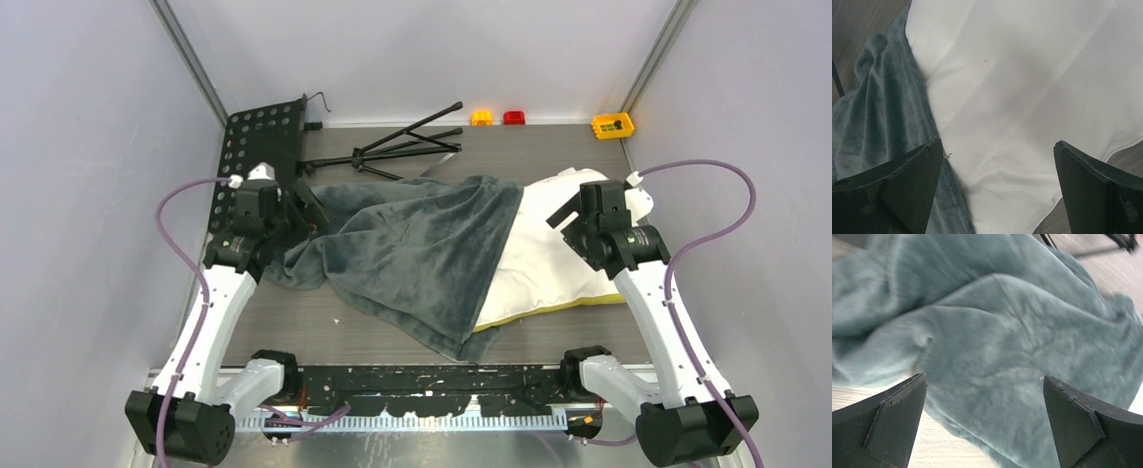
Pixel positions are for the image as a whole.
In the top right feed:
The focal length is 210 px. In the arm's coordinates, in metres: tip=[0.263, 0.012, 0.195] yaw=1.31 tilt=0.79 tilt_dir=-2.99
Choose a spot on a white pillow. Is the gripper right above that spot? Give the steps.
White pillow: at (1022, 73)
Going straight down, the gripper lands at: (1028, 124)
Error right in the picture ~ -0.006 m
Error up in the picture ~ 0.054 m
Picture right, in the arm's axes = (cos(yaw), sin(yaw)) = (cos(1.31), sin(1.31)) = (0.258, 0.966)
Picture up, in the arm's axes = (-sin(yaw), cos(yaw)) = (-0.966, 0.258)
Move = error right * picture right + error up * picture up = -0.006 * (0.258, 0.966) + 0.054 * (-0.966, 0.258) = (-0.054, 0.008) m
Goal = tip + move = (0.263, 0.012) + (-0.054, 0.008) = (0.209, 0.020) m
Distance to move = sqrt((-0.054)**2 + 0.008**2) = 0.055 m
Lined up (within 0.02 m)? 0.055 >= 0.02, so no
